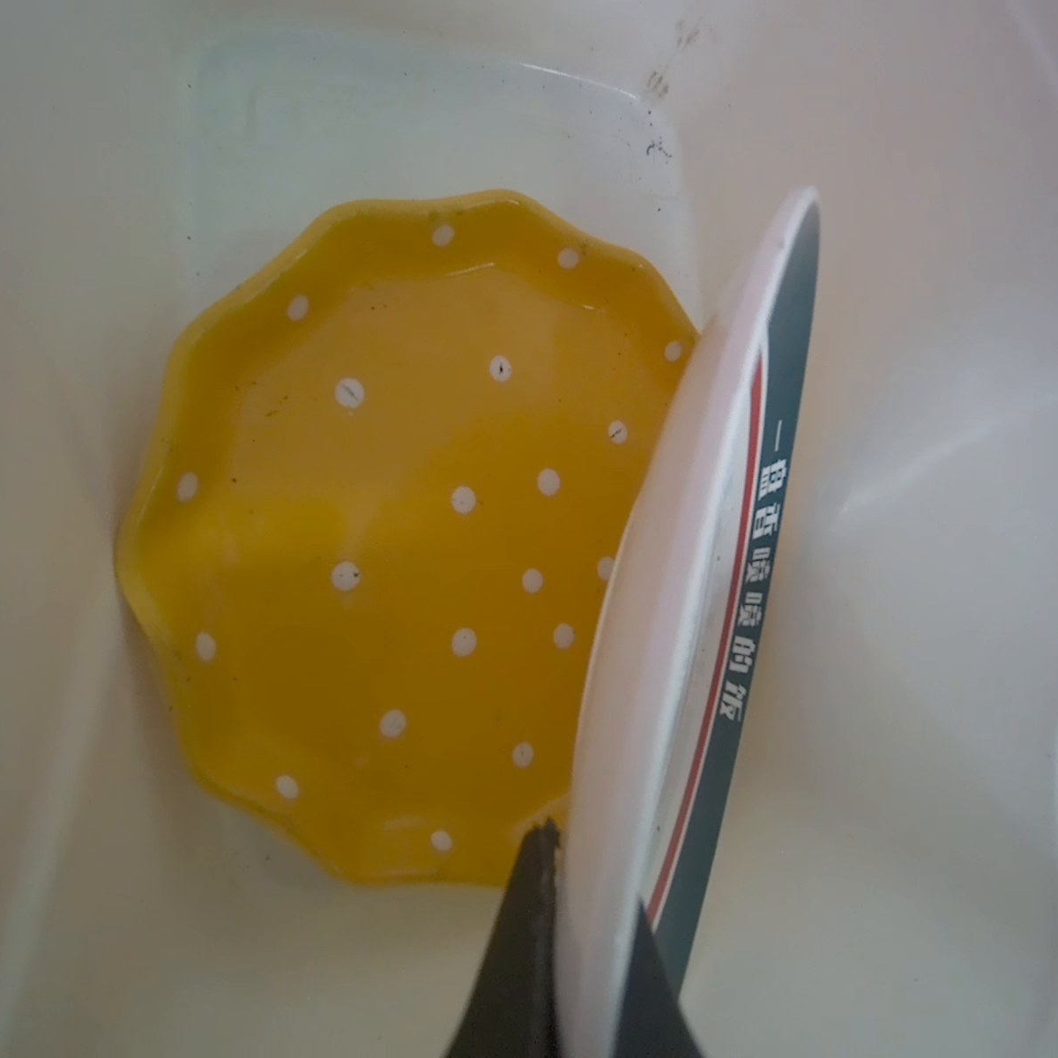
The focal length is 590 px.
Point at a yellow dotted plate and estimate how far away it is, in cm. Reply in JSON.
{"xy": [420, 394], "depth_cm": 18.8}
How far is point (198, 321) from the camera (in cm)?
15.7
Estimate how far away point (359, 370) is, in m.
0.18
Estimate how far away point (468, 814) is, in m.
0.18
